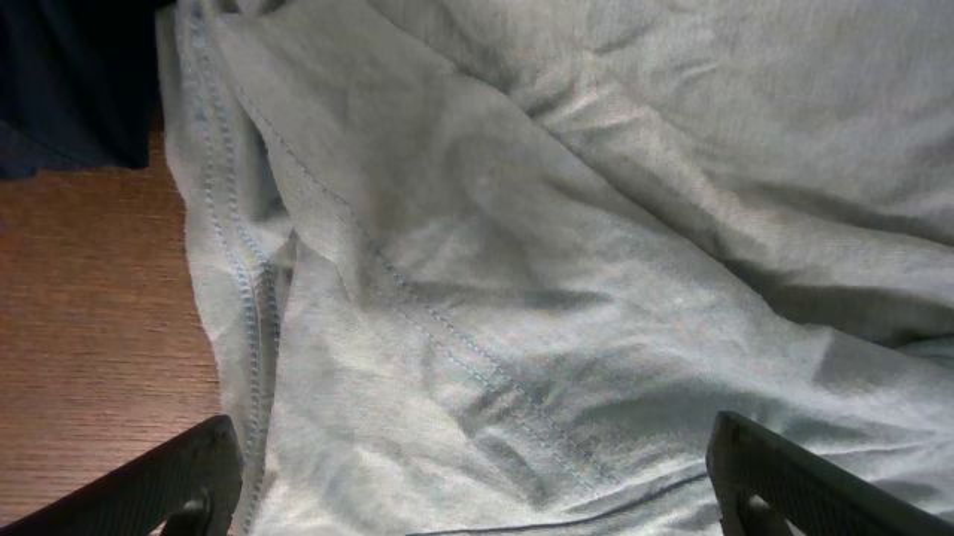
How big is the sideways gap from the hand to the dark garment at pixel <78, 43>, and which way (metres)?
=> Left by 0.082 meters
What distance is the dark garment at pixel <78, 43> from the camera at (metres)?
=> 0.099 meters
Looking at this wrist-camera photo, should the end effector go up or down to be pointed right at the dark garment at pixel <78, 43>?
=> Up
